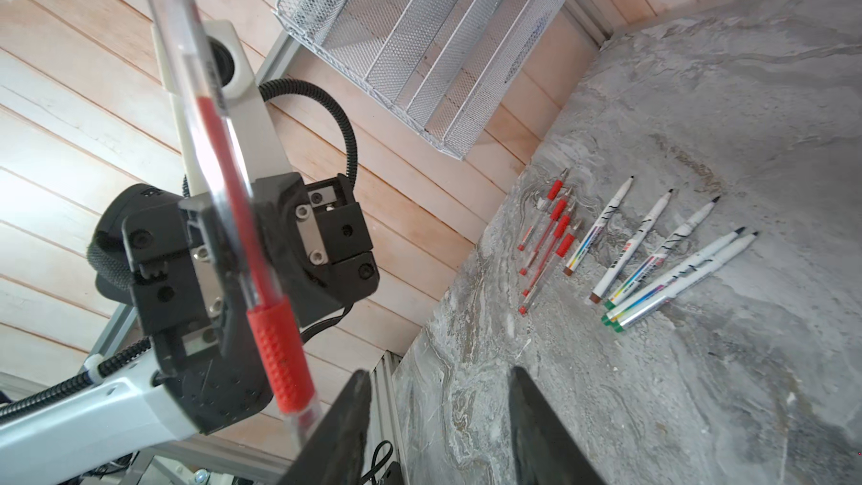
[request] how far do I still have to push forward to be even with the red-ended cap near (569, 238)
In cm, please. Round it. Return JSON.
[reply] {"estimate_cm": 28}
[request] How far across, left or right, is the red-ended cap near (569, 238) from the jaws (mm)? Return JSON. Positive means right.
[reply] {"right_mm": 171}
